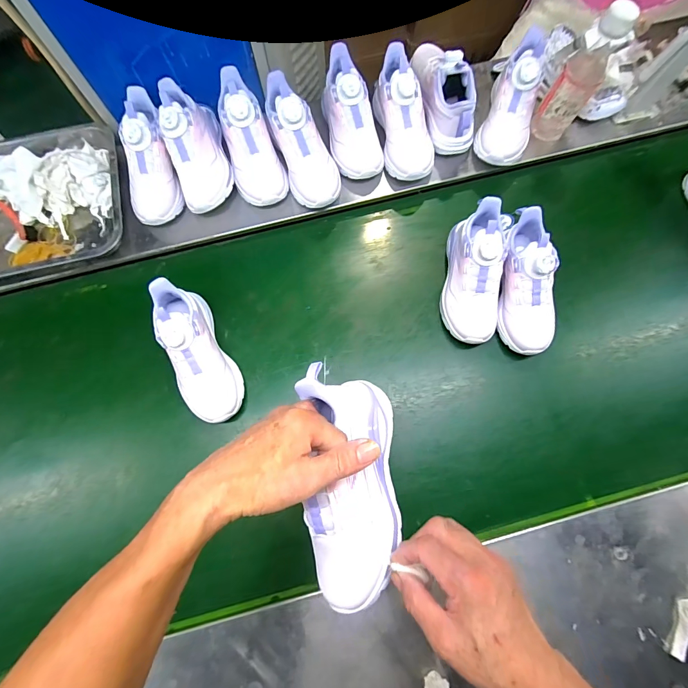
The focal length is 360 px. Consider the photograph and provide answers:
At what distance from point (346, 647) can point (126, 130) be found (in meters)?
0.80

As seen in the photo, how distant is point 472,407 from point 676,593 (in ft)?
1.13

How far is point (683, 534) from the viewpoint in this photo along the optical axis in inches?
19.93

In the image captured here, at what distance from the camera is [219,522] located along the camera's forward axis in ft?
0.82

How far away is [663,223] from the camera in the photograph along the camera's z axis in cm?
67.0

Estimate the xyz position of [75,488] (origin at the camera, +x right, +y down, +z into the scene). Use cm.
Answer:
(-41.7, 22.4, 55.8)

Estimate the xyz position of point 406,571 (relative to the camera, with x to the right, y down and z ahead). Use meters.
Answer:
(0.055, 0.202, 0.320)

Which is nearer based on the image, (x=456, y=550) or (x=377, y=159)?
(x=456, y=550)

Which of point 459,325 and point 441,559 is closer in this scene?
point 441,559

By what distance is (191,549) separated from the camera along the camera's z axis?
0.787 feet

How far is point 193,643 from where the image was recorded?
1.570 ft

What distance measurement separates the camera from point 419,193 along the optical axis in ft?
2.17

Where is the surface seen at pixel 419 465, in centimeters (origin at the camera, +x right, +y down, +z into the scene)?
(11.3, 18.1, 53.6)

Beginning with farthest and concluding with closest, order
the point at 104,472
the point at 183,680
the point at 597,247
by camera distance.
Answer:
the point at 597,247 → the point at 104,472 → the point at 183,680

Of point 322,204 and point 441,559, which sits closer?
point 441,559

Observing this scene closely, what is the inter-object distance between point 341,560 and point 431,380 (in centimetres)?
31.7

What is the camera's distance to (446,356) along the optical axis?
23.34 inches

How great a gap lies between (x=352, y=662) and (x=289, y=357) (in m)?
0.42

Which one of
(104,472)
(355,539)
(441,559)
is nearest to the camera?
(441,559)

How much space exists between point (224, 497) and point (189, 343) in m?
0.31

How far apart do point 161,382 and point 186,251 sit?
0.752ft

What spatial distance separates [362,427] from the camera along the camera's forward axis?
0.36m

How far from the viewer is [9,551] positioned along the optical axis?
54.3 cm
